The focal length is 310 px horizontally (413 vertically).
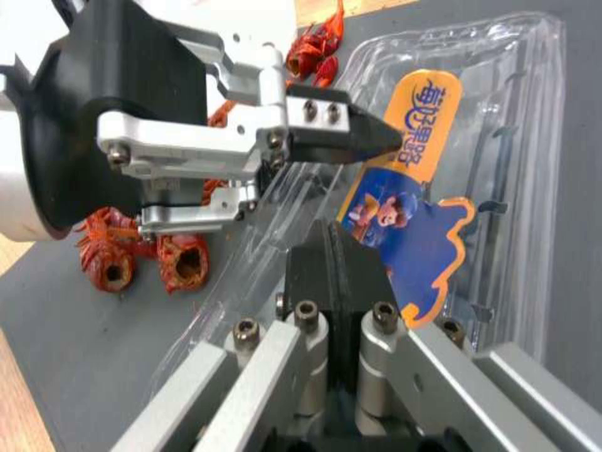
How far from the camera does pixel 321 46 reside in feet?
0.973

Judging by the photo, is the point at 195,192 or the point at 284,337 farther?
the point at 195,192

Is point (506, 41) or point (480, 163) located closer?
point (480, 163)

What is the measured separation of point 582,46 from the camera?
0.185 meters

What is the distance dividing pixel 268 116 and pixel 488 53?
18.2 cm

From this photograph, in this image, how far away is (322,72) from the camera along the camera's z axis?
0.275 meters

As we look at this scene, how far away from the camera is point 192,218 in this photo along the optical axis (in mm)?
145

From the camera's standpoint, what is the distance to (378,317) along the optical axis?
0.297ft

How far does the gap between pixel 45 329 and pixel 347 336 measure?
24.7cm

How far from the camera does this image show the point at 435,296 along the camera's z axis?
0.418 feet

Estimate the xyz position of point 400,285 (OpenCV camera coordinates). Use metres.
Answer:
(0.043, 0.019, 0.133)

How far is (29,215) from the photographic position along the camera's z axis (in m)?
0.095

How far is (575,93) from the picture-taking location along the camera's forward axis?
6.50 inches

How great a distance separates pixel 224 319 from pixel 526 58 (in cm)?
22.2

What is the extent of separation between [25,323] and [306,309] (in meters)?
0.271

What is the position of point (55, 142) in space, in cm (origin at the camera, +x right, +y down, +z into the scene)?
(-7.3, -1.9, 9.0)

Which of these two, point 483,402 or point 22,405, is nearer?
point 483,402

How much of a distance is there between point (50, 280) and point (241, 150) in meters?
0.265

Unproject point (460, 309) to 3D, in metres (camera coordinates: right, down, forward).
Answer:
(0.066, 0.025, 0.126)

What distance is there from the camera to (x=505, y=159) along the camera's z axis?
155mm

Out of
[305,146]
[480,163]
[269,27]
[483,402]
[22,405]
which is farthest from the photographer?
[269,27]

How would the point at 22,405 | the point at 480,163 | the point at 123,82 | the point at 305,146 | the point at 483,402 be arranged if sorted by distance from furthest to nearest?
the point at 22,405
the point at 480,163
the point at 305,146
the point at 123,82
the point at 483,402

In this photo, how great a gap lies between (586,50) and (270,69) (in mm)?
195
